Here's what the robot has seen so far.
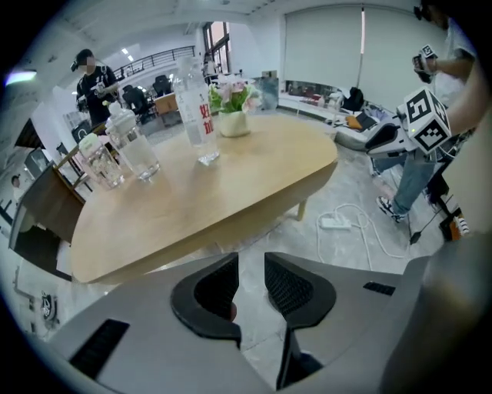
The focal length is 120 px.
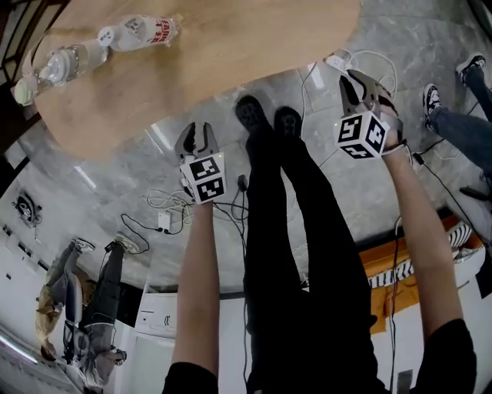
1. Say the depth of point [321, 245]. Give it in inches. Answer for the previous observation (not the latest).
about 21.3 inches
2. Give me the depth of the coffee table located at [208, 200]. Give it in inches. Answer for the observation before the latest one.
about 7.7 inches
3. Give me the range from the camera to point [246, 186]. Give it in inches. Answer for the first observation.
about 8.4 inches
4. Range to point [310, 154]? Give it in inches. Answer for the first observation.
about 10.7 inches
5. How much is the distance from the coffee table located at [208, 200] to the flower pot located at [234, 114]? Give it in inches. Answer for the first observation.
about 10.9 inches
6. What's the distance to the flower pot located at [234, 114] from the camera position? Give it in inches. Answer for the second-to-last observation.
about 12.1 inches
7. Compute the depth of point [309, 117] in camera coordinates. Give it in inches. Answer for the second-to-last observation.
about 85.1 inches
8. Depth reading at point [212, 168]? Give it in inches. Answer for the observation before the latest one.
about 10.0 inches
